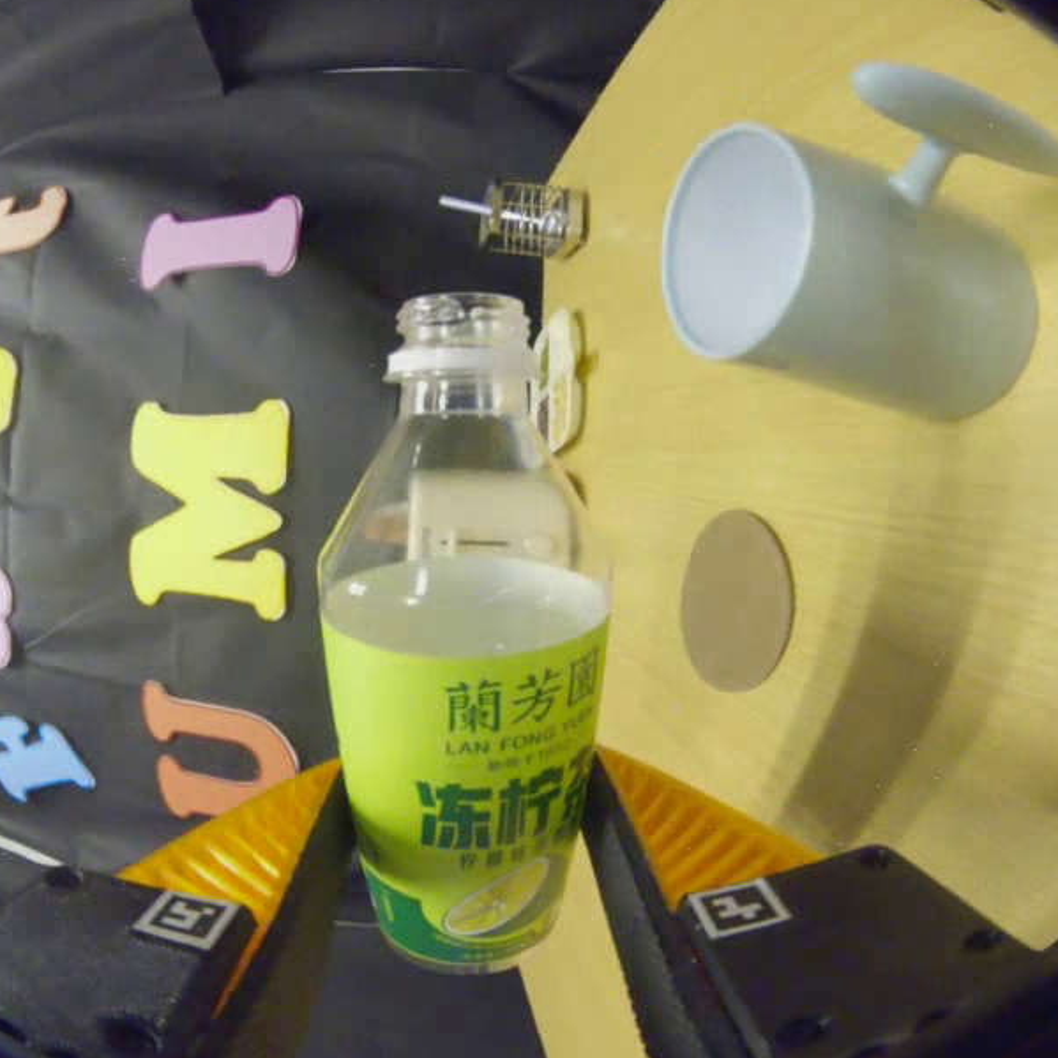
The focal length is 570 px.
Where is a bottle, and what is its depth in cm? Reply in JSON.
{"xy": [463, 566], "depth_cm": 10.1}
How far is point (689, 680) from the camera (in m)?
0.326
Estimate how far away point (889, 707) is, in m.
0.143
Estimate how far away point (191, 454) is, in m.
0.775
